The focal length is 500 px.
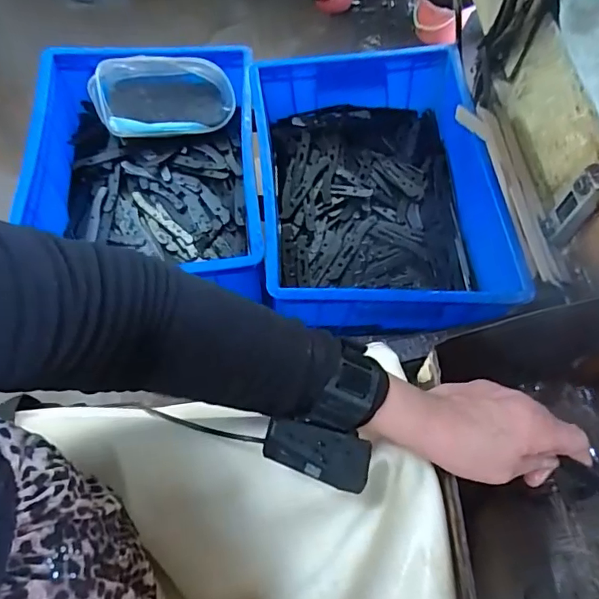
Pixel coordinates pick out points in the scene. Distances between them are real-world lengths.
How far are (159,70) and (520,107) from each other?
1.688 feet

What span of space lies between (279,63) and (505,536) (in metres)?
0.67

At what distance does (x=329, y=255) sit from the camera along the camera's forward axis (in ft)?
2.27

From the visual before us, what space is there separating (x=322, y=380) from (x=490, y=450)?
0.416 ft

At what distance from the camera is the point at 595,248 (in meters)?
0.56

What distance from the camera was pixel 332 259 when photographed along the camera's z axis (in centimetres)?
68.9

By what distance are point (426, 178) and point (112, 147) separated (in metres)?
0.48

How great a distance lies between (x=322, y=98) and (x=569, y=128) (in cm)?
36.8

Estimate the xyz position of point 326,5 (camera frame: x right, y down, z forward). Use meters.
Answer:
(0.103, -1.124, 1.906)

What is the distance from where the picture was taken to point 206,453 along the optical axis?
372 mm

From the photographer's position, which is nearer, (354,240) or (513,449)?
(513,449)

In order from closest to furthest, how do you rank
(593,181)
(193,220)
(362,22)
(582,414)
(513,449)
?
(513,449)
(593,181)
(582,414)
(193,220)
(362,22)

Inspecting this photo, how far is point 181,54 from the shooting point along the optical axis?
0.73 metres

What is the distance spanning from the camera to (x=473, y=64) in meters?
0.72

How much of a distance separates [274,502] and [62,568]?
0.18 meters

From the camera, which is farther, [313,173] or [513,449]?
[313,173]

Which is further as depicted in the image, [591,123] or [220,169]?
[220,169]

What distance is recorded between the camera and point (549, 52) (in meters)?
0.60

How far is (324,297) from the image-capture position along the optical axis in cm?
54.7

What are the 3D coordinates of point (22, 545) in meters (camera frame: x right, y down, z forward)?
(-0.115, 0.102, 0.208)

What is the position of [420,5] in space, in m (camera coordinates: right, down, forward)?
(0.441, -1.069, 1.812)

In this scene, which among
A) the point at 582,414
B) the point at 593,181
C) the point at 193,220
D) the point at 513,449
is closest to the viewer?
the point at 513,449

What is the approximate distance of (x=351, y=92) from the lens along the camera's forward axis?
776 mm
